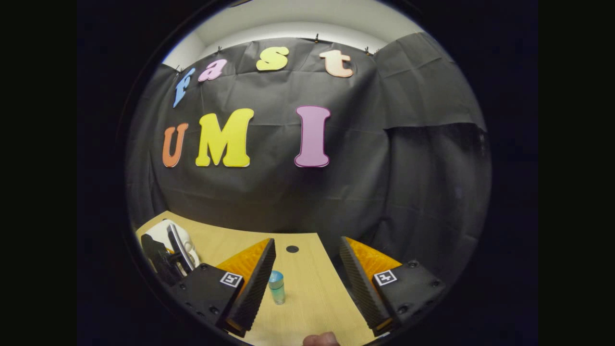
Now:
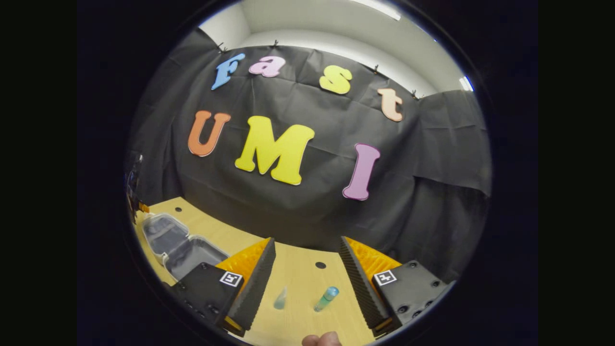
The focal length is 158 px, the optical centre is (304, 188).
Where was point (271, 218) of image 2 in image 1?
[230, 208]
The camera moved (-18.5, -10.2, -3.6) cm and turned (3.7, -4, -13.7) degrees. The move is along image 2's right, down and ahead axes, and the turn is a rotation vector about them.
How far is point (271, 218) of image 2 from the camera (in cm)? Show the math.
Same point in image 1: (230, 208)
Lens distortion: too large to triangulate
Depth by eye ≈ 82.3 cm
